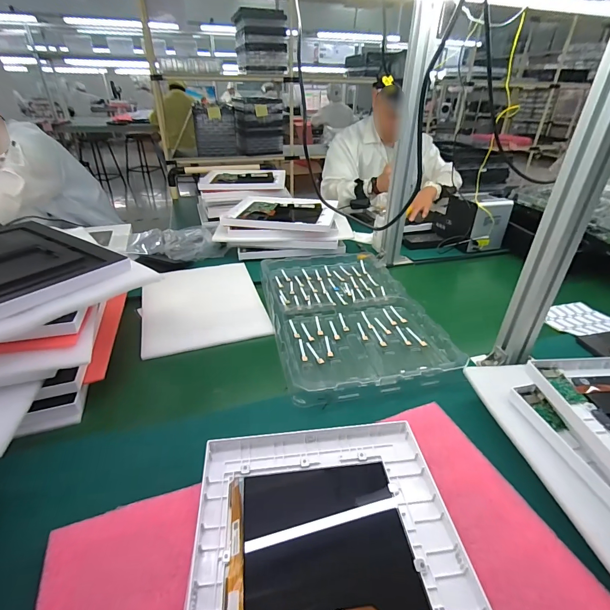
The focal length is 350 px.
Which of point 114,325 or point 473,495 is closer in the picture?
point 473,495

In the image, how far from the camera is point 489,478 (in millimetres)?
419

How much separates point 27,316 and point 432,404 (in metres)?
0.577

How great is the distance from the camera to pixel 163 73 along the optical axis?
2242mm

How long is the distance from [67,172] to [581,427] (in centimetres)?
140.2

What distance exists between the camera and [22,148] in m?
0.934

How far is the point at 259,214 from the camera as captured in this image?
3.342 ft

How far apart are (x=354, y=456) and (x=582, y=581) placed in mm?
236

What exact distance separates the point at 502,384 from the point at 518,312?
0.404 feet

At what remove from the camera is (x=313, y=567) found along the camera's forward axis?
87.3 centimetres

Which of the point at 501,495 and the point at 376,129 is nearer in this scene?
the point at 501,495

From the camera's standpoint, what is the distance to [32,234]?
0.622 m

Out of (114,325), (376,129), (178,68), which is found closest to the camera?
(114,325)

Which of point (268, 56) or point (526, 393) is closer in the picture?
point (526, 393)

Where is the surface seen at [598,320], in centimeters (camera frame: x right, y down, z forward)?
(62.6, 3.3, 75.1)

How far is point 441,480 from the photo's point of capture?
0.419 meters

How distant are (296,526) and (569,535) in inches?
28.32

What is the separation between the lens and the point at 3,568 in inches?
15.10

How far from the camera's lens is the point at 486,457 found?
1.458 ft

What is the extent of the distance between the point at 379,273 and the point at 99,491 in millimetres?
723

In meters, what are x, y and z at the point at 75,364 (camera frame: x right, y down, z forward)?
(-0.341, 0.088, 0.522)

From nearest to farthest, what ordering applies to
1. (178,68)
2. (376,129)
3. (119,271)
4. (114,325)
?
1. (119,271)
2. (114,325)
3. (376,129)
4. (178,68)

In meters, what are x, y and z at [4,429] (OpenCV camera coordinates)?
(-0.365, 0.151, 0.427)
